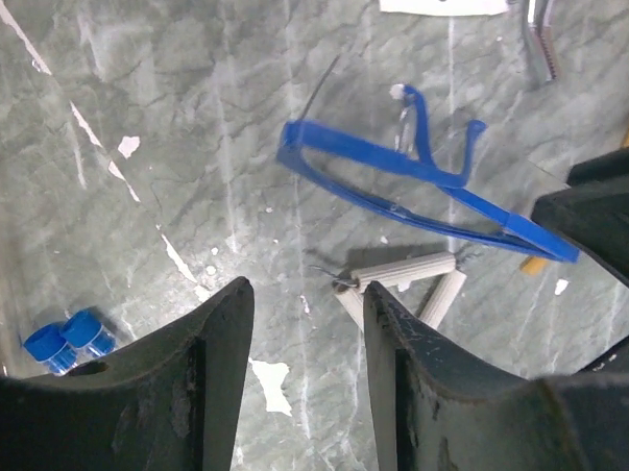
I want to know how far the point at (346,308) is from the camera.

It's about 220 millimeters away.

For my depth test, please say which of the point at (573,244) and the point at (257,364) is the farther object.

That's the point at (257,364).

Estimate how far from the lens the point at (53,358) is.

The camera is 176 millimeters from the point at (53,358).

